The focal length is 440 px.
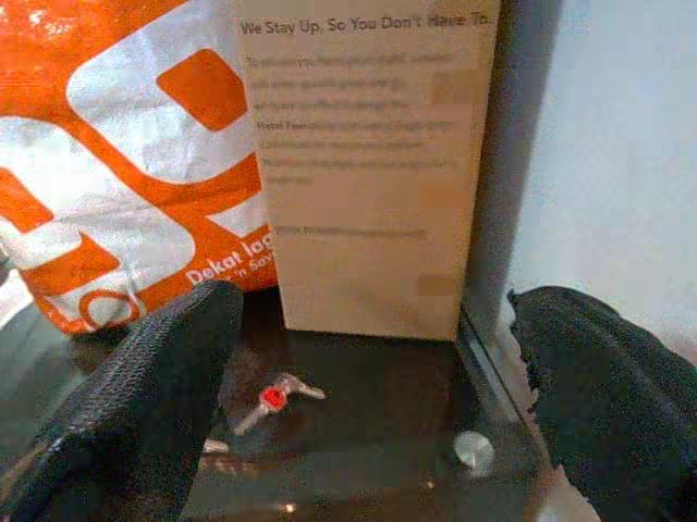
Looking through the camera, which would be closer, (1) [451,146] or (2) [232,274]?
(1) [451,146]

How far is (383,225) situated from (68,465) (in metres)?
0.31

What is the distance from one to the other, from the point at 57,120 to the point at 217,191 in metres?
0.13

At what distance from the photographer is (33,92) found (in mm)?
332

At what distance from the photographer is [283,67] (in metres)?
0.30

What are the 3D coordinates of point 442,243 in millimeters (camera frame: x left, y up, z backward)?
(-76, 10, -356)

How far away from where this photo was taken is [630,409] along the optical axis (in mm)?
67

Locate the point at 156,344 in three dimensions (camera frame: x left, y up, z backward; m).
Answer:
(0.030, -0.014, -0.068)

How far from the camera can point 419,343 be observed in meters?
0.42

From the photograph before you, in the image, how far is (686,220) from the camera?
0.664 feet

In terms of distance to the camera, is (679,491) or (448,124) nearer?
(679,491)

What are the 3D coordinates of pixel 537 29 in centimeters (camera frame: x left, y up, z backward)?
(-13.0, 15.4, -30.1)

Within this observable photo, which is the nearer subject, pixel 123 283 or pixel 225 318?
pixel 225 318

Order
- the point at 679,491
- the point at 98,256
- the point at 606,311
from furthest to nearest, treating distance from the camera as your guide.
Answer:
the point at 98,256 → the point at 606,311 → the point at 679,491

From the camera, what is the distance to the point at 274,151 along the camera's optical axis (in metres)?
0.34

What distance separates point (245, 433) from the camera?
1.146 feet

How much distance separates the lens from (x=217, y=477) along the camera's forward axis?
1.050 ft

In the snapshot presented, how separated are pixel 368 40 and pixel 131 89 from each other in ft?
0.61

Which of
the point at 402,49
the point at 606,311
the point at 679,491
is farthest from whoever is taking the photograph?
the point at 402,49

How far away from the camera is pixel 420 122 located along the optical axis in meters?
0.31

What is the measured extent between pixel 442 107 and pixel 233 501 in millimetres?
310

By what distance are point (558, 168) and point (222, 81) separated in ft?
0.86

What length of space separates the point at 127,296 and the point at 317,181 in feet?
0.76
